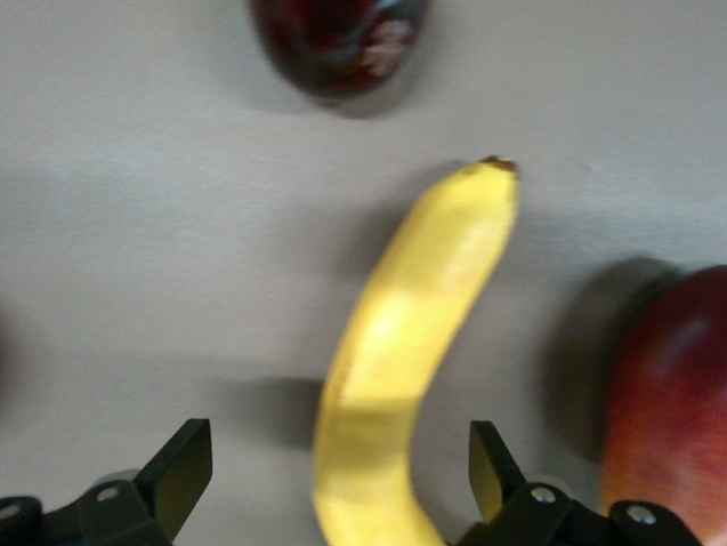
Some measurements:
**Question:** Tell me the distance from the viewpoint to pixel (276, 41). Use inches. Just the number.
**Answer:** 5.6

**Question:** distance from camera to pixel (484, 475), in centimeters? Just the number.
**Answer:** 13.0

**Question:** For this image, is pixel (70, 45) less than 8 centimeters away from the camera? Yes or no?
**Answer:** no

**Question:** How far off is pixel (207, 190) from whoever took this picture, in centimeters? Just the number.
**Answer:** 18.5

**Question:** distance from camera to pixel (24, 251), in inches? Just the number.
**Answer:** 7.4

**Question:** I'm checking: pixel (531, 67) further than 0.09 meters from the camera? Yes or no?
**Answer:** yes

